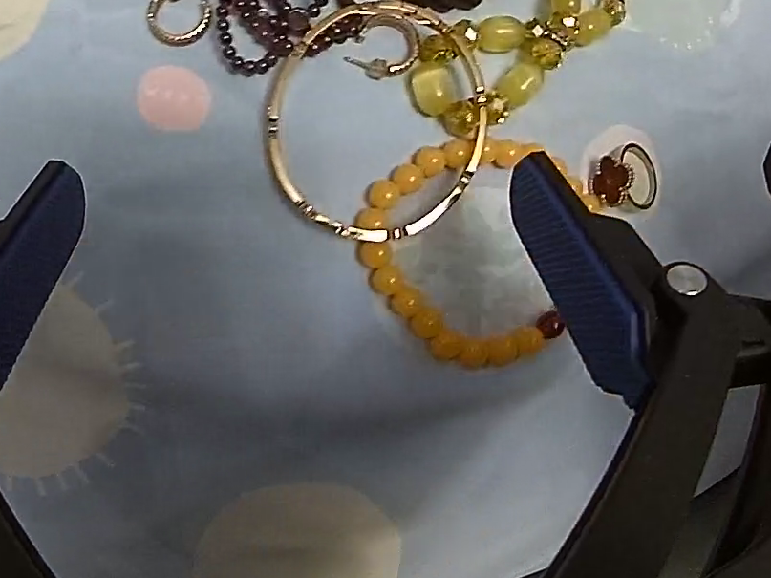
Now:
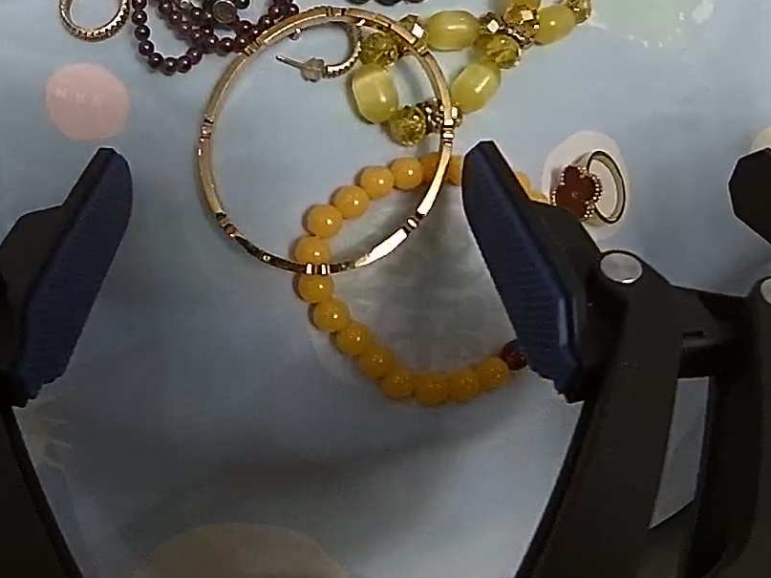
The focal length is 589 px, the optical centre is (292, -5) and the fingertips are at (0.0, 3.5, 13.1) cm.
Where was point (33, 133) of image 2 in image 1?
[122, 127]
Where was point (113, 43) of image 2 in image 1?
[197, 47]
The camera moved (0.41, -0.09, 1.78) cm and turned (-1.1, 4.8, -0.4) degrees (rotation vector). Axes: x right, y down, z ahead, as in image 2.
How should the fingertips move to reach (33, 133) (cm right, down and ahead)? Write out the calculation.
Same point in image 1: (122, 127)
Lens distortion: too large to triangulate
Estimated depth ≈ 12.2 cm
Right of the camera ≈ -5.9 cm
Down from the camera ≈ 3.1 cm
From the fingertips = (right, down, depth) - fingertips = (-5.9, 3.1, 12.2) - (0.0, 3.5, 13.1) = (-5.9, -0.4, -0.9) cm
Between the fingers? no
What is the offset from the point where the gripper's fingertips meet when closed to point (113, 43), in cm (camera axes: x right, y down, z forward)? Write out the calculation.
Same point in image 1: (197, 47)
Lens distortion: too large to triangulate
Estimated depth ≈ 13.5 cm
Right of the camera ≈ -4.3 cm
Down from the camera ≈ 1.1 cm
From the fingertips = (right, down, depth) - fingertips = (-4.3, 1.1, 13.5) - (0.0, 3.5, 13.1) = (-4.3, -2.4, 0.4) cm
Between the fingers? no
